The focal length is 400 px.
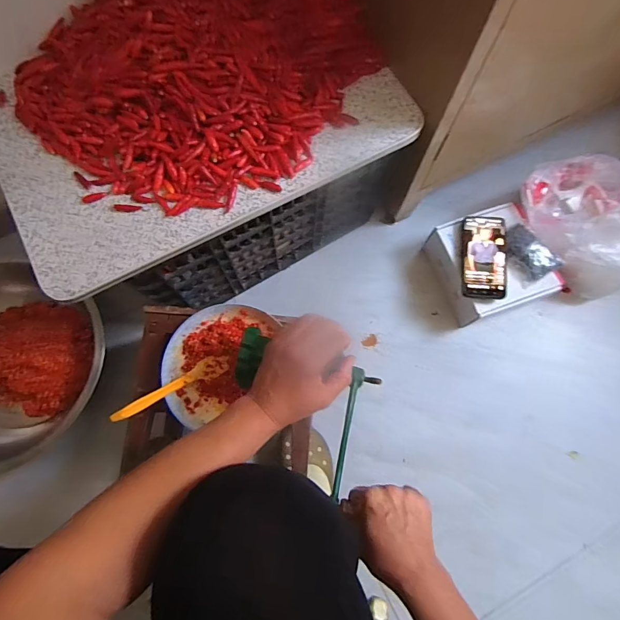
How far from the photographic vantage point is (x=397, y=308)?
83.5 centimetres

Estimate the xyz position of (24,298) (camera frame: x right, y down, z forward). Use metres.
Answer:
(-0.614, -0.025, 0.843)

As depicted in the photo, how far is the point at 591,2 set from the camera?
0.722 metres

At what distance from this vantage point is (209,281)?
736 millimetres

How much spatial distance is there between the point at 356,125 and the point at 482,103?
533 millimetres

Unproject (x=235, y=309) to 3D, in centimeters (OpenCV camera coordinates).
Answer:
(-11.5, -0.1, 61.2)

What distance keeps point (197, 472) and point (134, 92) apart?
505mm

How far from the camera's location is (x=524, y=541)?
0.765m

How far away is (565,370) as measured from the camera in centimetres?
85.1

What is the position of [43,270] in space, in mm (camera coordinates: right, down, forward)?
(-357, -53, 525)

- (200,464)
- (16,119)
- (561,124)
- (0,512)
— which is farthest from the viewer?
(561,124)

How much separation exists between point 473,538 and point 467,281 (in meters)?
0.486

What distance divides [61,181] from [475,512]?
91.1 cm

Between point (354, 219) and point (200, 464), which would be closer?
point (200, 464)

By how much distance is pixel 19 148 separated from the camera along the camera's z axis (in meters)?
0.578

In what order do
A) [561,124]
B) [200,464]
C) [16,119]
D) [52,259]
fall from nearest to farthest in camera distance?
[200,464], [52,259], [16,119], [561,124]

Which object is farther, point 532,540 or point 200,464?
point 532,540

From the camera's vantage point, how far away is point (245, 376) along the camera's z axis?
19.77 inches

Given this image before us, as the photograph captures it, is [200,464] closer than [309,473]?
Yes

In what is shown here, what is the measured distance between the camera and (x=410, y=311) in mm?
839

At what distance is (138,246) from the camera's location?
1.761 feet

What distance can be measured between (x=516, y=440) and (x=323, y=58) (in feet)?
2.580

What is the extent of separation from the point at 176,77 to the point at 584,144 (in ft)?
3.039
